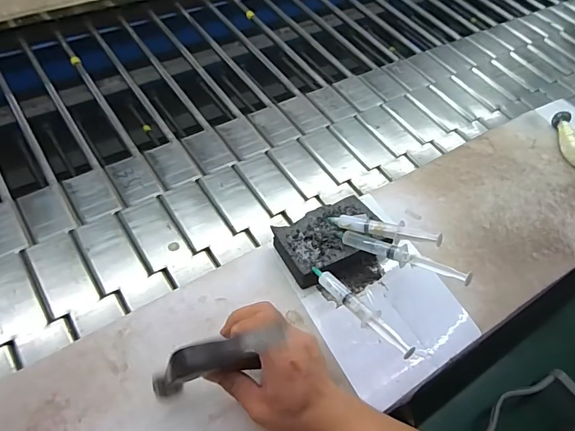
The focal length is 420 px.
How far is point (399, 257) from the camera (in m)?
0.456
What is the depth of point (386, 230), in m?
0.481
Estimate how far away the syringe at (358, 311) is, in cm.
43.6
